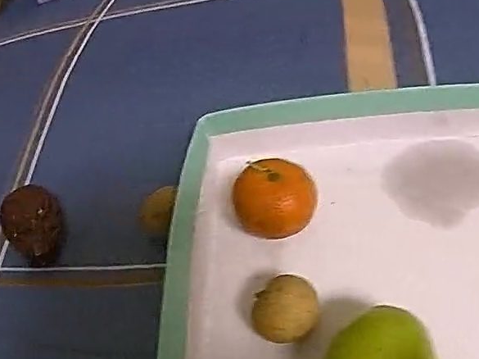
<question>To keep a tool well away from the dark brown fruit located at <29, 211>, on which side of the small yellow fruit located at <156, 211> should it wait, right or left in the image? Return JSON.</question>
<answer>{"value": "right"}</answer>
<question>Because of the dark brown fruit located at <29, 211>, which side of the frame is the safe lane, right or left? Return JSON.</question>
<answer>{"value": "right"}</answer>
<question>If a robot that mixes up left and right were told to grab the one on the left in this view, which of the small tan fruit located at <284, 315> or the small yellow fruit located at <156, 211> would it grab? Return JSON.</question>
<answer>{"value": "the small tan fruit"}</answer>
